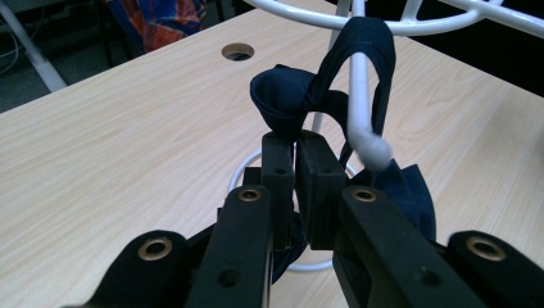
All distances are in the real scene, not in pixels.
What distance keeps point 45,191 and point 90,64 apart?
4.578 feet

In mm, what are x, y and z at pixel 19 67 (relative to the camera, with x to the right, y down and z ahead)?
(-1236, -425, 1360)

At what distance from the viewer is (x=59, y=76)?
130.5 cm

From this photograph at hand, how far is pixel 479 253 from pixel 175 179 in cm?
26.3

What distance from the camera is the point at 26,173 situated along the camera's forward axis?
27.4cm

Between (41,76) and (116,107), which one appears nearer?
(116,107)

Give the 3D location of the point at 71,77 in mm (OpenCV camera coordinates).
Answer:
(-950, -362, 1312)

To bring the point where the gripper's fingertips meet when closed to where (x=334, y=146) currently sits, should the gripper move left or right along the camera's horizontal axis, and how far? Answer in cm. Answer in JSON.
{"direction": "right", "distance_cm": 6.2}

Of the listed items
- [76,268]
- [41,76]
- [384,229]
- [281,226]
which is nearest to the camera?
[384,229]

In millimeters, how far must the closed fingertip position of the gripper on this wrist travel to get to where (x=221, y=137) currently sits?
218

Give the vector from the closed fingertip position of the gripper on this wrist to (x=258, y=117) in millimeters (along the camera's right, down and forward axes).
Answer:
(-26, -51, 231)

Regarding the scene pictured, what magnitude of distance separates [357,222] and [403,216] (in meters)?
0.012

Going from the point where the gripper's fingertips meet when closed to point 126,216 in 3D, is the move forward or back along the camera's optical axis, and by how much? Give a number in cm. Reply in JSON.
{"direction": "forward", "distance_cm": 14.0}

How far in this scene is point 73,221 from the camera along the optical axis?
247mm

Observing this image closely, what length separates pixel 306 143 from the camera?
0.344ft

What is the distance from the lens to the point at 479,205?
11.01 inches

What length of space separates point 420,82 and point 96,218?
0.442 meters

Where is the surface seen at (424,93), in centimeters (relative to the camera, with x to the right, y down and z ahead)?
(21.9, -8.6, 39.5)

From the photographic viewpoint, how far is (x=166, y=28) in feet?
2.941

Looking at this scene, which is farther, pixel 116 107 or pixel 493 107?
pixel 493 107

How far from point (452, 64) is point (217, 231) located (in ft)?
1.696

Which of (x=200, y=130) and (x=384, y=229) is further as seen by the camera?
(x=200, y=130)

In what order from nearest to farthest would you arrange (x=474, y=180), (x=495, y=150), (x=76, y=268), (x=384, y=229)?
1. (x=384, y=229)
2. (x=76, y=268)
3. (x=474, y=180)
4. (x=495, y=150)

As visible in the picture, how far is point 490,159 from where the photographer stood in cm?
32.1

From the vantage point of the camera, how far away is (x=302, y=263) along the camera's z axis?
0.769 ft

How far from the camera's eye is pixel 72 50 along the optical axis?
1438 millimetres

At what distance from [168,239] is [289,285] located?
18.6 centimetres
